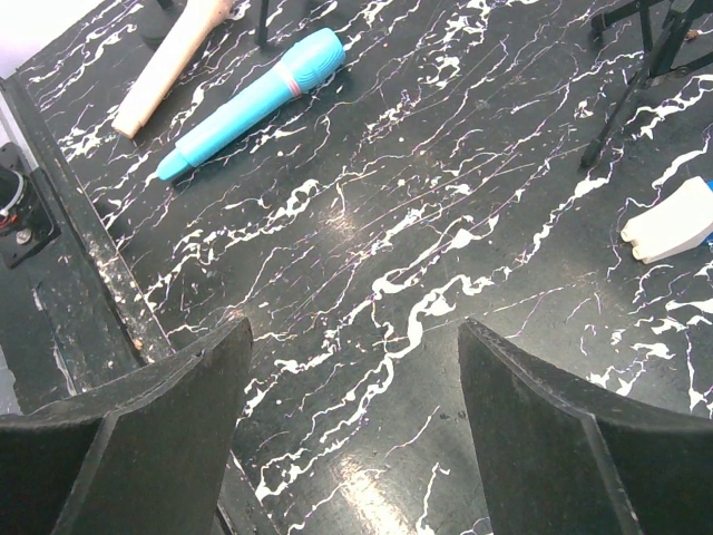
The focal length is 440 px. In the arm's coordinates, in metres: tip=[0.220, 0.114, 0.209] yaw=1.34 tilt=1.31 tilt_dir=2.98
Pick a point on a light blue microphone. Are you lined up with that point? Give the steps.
Light blue microphone: at (308, 64)
Where the gripper would land if it went straight down: (420, 408)
Error right in the image ≈ -0.092 m
Error up in the image ≈ 0.333 m
Image right, in the arm's axes = (cos(yaw), sin(yaw)) = (cos(1.34), sin(1.34)) = (0.229, 0.973)
Image up, in the arm's axes = (-sin(yaw), cos(yaw)) = (-0.973, 0.229)
Move = error right × image right + error up × image up = -0.092 × (0.229, 0.973) + 0.333 × (-0.973, 0.229) = (-0.345, -0.013) m
Target = tip + move = (0.220, 0.114) + (-0.345, -0.013) = (-0.125, 0.101) m
Distance to move = √((-0.345)² + (-0.013)²) = 0.345 m
Lined up (within 0.02 m)? 0.345 ≥ 0.02, so no
